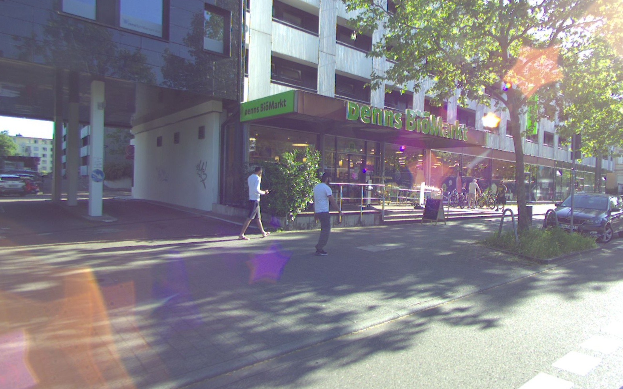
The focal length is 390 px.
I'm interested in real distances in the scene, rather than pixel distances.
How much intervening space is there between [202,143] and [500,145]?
85.5ft

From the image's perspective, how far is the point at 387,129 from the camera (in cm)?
1598

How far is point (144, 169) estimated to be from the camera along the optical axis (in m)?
21.8

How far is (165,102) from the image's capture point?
1926cm

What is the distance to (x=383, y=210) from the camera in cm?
1419

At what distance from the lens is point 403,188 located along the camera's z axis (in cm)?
2108

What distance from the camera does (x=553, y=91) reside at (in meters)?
11.5

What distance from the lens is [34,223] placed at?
1135cm

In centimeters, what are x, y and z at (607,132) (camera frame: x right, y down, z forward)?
(1648, -333, 2139)

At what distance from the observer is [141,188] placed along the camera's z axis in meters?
22.4

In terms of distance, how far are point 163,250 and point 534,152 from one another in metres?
37.8

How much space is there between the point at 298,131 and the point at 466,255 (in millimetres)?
10347

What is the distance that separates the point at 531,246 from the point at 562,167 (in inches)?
1359

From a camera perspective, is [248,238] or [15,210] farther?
[15,210]

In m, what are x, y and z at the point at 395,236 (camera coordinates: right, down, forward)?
(2.29, 1.11, 10.66)

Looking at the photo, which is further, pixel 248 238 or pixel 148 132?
pixel 148 132

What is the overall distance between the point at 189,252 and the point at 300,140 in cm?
1299

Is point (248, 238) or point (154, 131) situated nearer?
point (248, 238)

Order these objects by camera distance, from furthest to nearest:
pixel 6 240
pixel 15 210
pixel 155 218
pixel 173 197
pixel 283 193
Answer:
pixel 173 197
pixel 15 210
pixel 155 218
pixel 283 193
pixel 6 240

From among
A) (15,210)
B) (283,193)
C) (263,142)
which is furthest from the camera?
(263,142)

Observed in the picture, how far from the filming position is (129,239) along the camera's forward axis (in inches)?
350

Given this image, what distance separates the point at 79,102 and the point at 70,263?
1255cm

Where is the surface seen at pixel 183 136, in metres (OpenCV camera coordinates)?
(-5.63, -2.48, 17.44)
